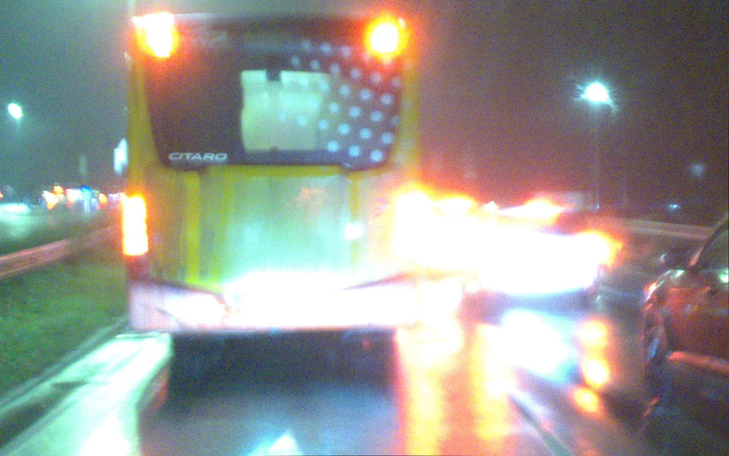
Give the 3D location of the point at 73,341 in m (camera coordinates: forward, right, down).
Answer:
(13.20, -2.93, 1.19)

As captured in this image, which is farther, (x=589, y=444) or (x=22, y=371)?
(x=22, y=371)

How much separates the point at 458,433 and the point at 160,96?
3954 millimetres

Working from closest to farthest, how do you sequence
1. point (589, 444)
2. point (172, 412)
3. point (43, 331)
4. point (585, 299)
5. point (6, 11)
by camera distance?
point (589, 444) < point (172, 412) < point (43, 331) < point (6, 11) < point (585, 299)

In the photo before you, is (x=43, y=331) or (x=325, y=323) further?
(x=43, y=331)

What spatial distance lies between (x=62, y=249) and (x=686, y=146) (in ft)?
153

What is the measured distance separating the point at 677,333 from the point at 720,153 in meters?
54.6

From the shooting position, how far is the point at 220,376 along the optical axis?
11077 mm

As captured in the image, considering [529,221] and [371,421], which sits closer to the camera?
[371,421]

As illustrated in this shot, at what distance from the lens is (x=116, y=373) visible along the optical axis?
37.3 feet

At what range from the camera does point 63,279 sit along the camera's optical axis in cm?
1858

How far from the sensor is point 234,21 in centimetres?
1070

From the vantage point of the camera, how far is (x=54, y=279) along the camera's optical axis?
18228mm

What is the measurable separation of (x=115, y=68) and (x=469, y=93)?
4847 cm

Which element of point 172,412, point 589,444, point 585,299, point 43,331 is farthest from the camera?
point 585,299

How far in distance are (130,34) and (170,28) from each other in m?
0.33

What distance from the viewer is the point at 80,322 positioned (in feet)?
48.9

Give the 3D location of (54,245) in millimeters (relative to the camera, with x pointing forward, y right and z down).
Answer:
(20104, -4758, 334)

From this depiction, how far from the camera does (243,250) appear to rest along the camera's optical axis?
1071 centimetres

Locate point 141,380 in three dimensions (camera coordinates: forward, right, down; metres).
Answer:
(11.16, -1.89, 1.34)

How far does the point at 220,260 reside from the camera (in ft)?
35.2

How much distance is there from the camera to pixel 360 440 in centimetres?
1076

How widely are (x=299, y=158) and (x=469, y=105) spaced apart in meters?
48.3
